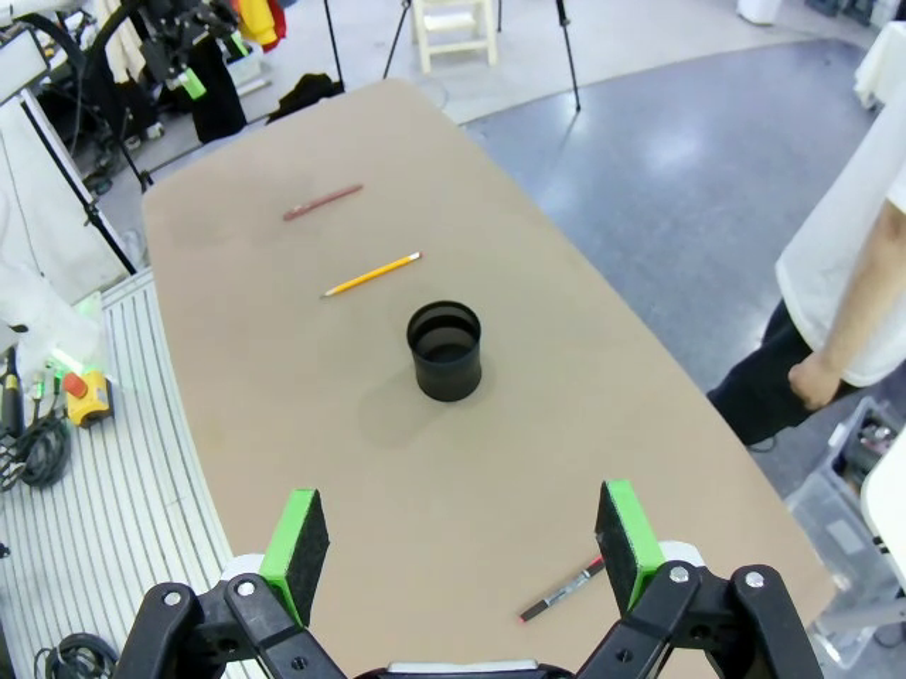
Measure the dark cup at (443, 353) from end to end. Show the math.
True size ≈ 11.8 cm
Edges: (443, 302), (443, 401)
Size in pixels = 401 − 302 = 99 px
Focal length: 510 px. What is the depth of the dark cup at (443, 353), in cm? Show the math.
Depth = focal length × true size ÷ size in pixels = 510 × 11.8 ÷ 99 = 60.8 cm
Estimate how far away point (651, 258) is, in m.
1.908
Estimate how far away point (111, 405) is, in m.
0.788
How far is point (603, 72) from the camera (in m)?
2.541
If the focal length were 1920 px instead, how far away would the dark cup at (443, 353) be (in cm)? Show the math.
Depth = focal length × true size ÷ size in pixels = 1920 × 11.8 ÷ 99 = 228.8 cm
